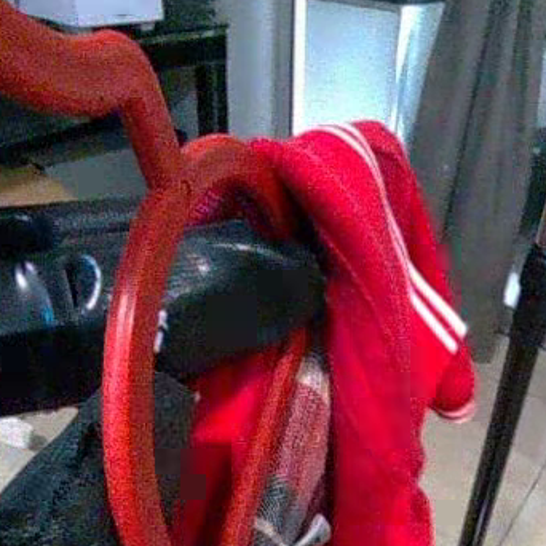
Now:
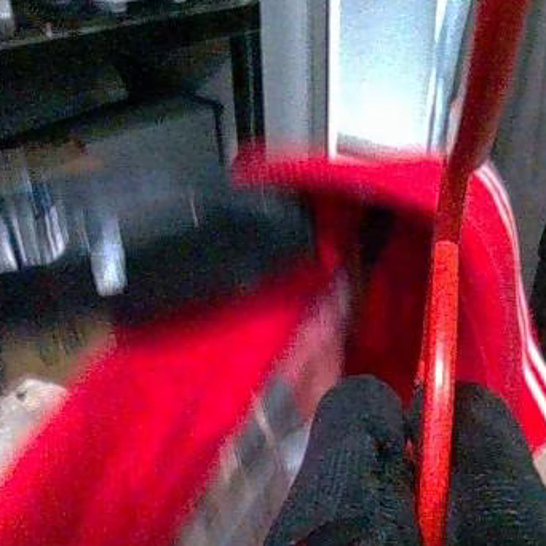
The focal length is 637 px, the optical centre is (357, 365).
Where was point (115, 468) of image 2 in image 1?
hidden
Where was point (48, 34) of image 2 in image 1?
hidden
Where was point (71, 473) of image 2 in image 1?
hidden
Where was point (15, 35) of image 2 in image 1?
out of view
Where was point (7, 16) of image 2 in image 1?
out of view
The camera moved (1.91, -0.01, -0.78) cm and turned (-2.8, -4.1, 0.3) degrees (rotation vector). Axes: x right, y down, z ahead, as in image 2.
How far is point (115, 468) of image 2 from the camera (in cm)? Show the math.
Same point in image 1: hidden, so can't triangulate
Depth by eye ~ 11.6 cm
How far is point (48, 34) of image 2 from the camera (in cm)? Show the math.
Same point in image 1: hidden, so can't triangulate
Depth by eye ~ 104.8 cm
